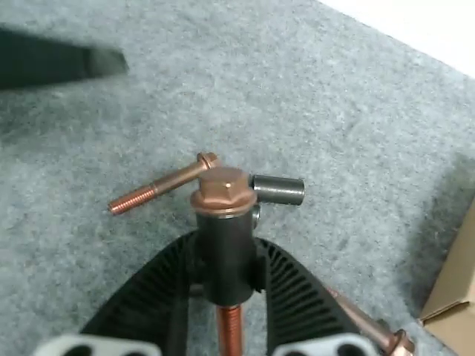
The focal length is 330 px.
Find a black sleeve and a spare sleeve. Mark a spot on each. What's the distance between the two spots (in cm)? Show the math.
Black sleeve: pixel (223, 233), depth ~ 10.6 cm
Spare sleeve: pixel (278, 189), depth ~ 21.6 cm
Offset in the image plane ~ 3.0 cm
Depth offset = 21.6 - 10.6 = 11.0 cm
Straight-line distance = sqrt(offset in the image plane**2 + depth offset**2) = sqrt(3.0**2 + 11.0**2) = 11.4 cm
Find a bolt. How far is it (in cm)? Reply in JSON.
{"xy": [219, 189], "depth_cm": 10.6}
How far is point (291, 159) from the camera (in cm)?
25.1
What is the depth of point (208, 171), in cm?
11.3
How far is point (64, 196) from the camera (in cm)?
20.0
